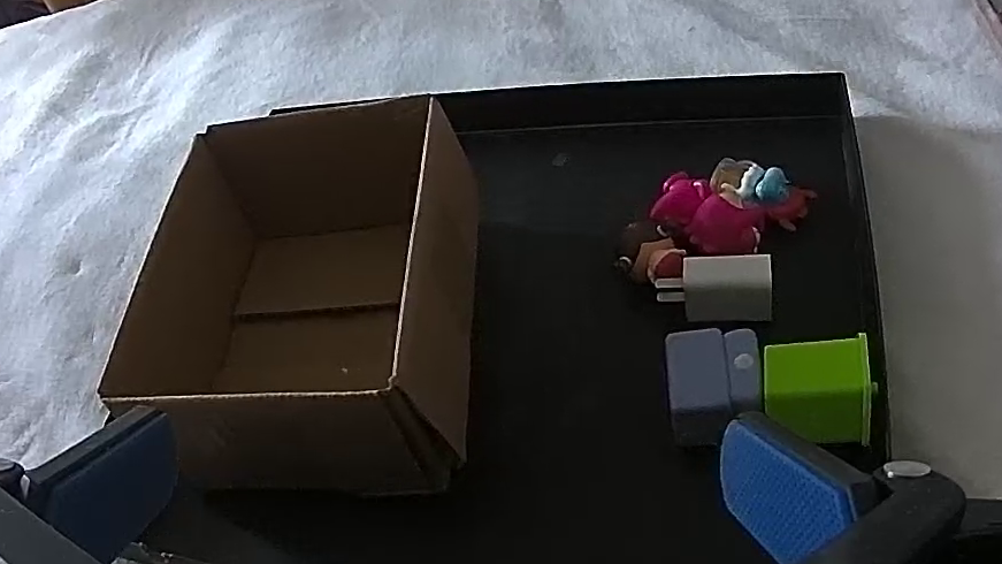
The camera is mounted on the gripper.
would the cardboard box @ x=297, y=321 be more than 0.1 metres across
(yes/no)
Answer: Yes.
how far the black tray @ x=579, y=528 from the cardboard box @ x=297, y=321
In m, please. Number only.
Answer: 0.205
